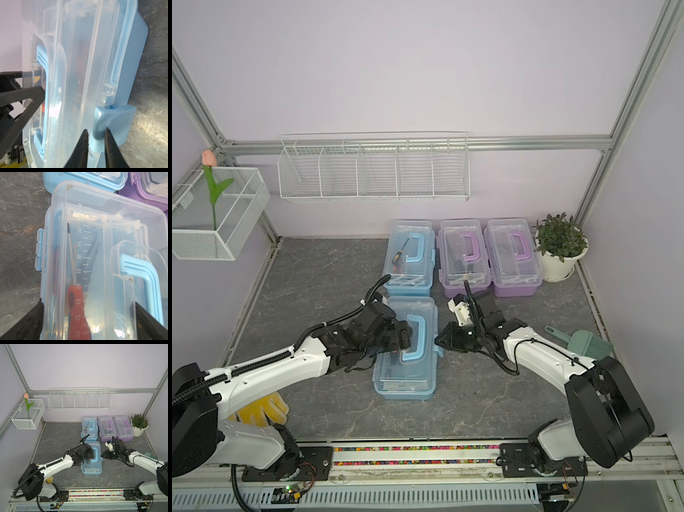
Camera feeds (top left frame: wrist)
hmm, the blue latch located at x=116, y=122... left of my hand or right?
right
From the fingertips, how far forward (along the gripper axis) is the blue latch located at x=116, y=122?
around 0.6 centimeters
